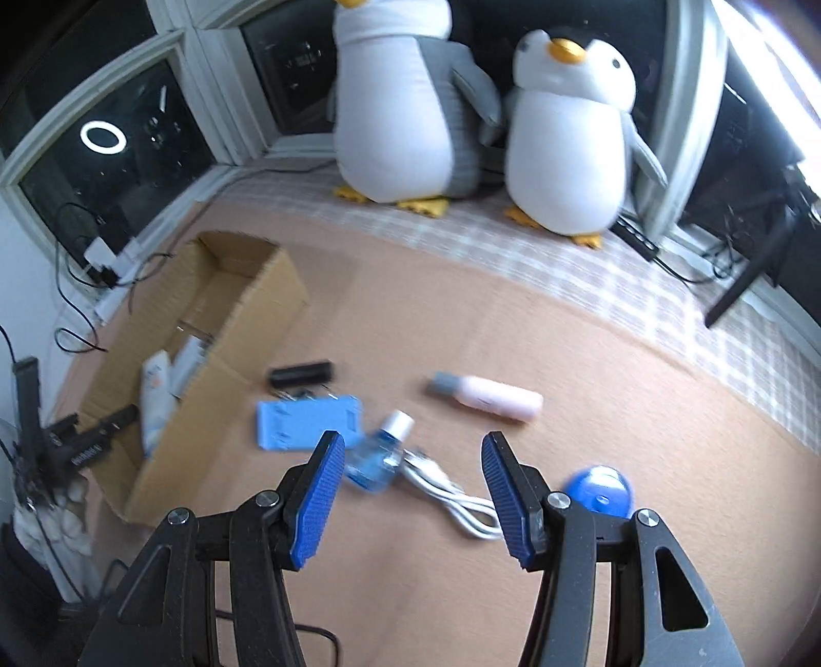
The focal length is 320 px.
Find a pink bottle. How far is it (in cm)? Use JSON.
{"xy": [500, 399], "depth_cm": 19.4}
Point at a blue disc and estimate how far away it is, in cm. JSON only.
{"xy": [603, 489], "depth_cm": 15.8}
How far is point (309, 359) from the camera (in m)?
0.250
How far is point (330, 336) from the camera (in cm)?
25.8
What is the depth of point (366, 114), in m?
0.241
